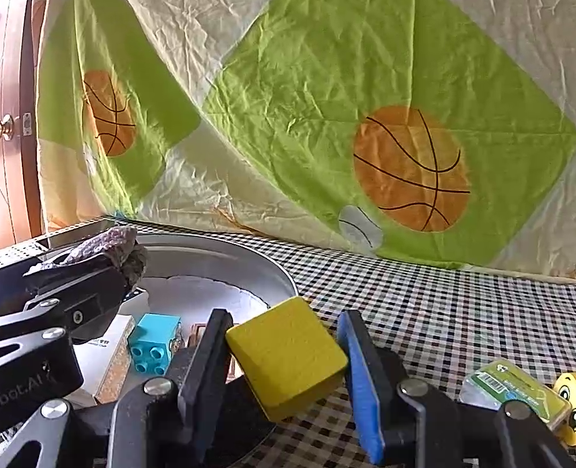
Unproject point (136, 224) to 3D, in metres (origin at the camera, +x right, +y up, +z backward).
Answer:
(-0.280, 0.016, -0.614)

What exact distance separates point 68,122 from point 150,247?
1.524 ft

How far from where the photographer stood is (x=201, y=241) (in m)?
0.359

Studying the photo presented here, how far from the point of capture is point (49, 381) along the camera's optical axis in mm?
81

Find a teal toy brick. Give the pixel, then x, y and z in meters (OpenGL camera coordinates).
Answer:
[154, 344], at (-0.095, -0.079, -0.232)

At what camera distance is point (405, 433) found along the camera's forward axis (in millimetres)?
63

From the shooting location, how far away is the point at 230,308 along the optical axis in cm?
33.6

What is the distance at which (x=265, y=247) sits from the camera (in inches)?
20.26

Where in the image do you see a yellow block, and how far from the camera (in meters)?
(288, 359), 0.097 meters

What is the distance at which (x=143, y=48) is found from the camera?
51.5 centimetres

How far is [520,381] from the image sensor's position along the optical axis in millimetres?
200

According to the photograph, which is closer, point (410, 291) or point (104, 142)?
point (410, 291)

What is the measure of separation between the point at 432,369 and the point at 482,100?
1.017 feet

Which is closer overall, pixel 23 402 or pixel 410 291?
pixel 23 402

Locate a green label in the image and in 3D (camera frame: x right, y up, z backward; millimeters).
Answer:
(513, 388), at (158, -109, -195)

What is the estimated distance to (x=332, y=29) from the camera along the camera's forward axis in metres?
0.393

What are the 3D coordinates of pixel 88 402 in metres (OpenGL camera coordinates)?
(-0.125, -0.107, -0.180)

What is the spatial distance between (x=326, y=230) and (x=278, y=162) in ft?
0.392

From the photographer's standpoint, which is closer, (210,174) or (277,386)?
(277,386)

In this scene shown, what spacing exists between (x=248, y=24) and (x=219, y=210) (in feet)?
0.953
